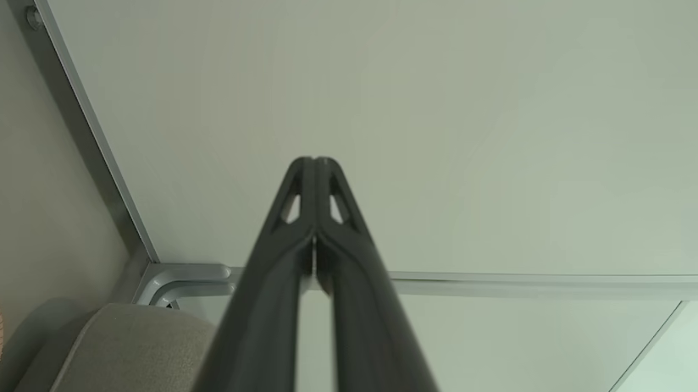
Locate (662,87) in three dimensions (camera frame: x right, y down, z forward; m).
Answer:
(0.422, -0.147, 0.577)

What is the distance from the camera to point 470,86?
0.59 meters

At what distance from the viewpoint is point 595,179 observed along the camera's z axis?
69.8cm

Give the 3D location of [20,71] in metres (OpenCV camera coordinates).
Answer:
(-0.496, -0.186, 0.556)

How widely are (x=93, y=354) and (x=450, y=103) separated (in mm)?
621

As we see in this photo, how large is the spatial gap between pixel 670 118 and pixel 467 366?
2.440 ft

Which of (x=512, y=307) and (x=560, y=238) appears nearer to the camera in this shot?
(x=560, y=238)

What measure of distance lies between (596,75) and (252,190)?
21.99 inches

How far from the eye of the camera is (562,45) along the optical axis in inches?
21.42

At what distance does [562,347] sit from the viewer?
40.56 inches

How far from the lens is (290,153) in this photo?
27.07 inches

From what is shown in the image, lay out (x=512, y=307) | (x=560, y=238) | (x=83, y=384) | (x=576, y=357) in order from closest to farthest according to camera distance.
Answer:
(x=83, y=384)
(x=560, y=238)
(x=512, y=307)
(x=576, y=357)

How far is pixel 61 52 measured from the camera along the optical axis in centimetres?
55.7

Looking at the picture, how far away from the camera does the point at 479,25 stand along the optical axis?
0.53 metres

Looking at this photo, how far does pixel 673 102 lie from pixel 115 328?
0.85 m

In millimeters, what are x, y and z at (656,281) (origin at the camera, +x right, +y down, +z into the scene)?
(581, 159, 851)

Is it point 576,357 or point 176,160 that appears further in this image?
point 576,357

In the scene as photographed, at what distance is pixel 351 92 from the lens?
23.95 inches

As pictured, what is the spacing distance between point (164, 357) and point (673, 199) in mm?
825

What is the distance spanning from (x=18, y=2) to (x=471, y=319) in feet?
3.39

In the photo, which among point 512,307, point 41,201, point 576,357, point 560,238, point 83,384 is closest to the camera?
point 83,384

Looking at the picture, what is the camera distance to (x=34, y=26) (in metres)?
0.57

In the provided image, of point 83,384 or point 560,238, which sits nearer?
point 83,384
